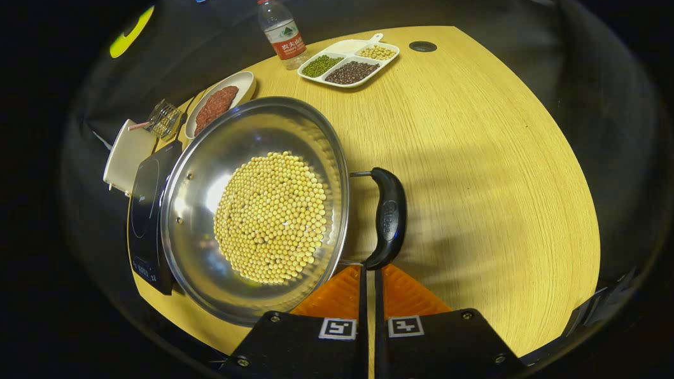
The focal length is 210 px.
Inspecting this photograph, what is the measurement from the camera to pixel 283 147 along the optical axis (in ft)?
0.81

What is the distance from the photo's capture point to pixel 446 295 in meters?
0.15

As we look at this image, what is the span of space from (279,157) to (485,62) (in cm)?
39.6

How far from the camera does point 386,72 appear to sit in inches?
10.69

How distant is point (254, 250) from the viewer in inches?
8.61

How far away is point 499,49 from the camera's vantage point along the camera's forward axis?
0.919 feet

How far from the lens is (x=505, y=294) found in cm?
12.2

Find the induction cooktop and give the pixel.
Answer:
(147,225)

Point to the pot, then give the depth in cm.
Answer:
(255,212), 23.7 cm

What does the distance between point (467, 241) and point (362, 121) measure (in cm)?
20.3

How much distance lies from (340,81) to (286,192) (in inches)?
8.18

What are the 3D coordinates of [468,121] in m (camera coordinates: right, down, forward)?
(0.161, -0.096, 0.199)

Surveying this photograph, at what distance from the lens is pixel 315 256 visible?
194 mm

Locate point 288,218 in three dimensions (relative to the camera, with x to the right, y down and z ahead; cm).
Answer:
(-5.4, 3.7, 22.1)

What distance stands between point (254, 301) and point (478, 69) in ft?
1.61

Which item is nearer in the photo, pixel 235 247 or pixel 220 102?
pixel 235 247

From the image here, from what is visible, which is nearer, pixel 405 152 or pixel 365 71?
pixel 405 152

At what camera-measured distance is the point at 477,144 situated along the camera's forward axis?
0.19 meters

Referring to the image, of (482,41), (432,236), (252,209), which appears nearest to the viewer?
(432,236)
